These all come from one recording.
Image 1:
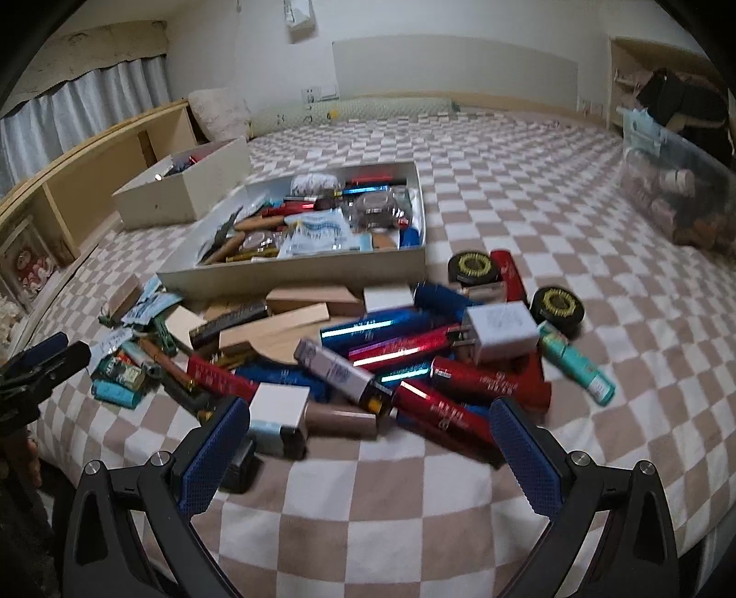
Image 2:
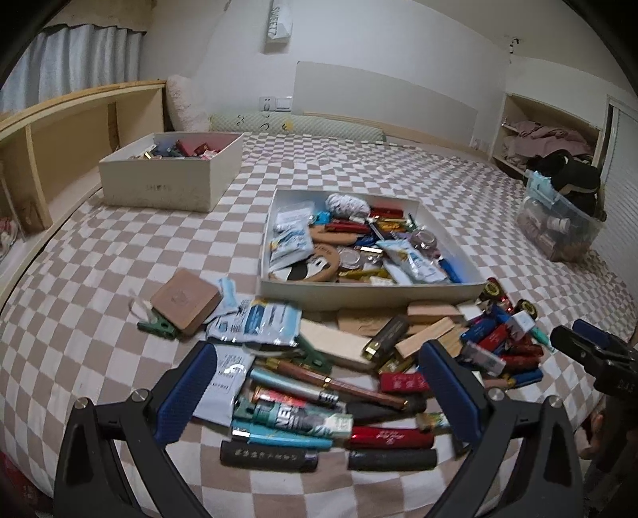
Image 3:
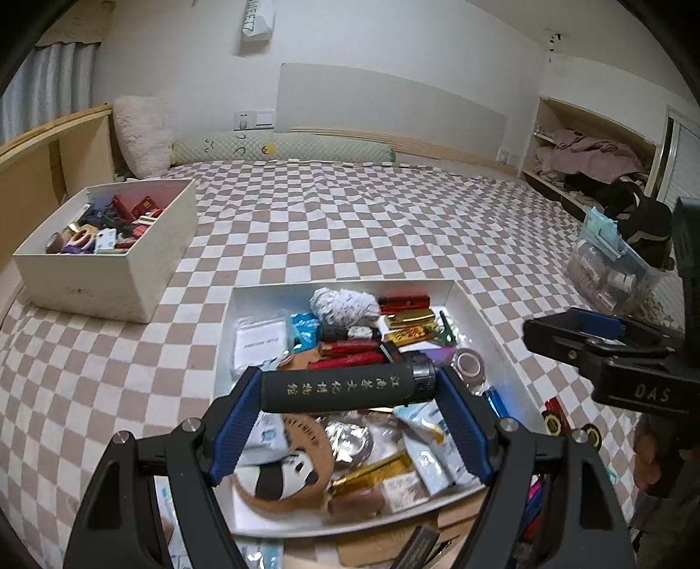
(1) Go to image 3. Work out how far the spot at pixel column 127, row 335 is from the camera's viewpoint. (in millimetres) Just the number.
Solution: 273
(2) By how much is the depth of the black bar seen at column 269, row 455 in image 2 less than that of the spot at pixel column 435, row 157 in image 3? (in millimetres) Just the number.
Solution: 1010
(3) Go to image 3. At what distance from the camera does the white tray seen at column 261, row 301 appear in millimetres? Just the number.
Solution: 328
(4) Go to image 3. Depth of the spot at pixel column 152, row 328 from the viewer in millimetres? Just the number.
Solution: 297
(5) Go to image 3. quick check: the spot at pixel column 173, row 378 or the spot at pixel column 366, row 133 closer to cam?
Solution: spot at pixel column 173, row 378
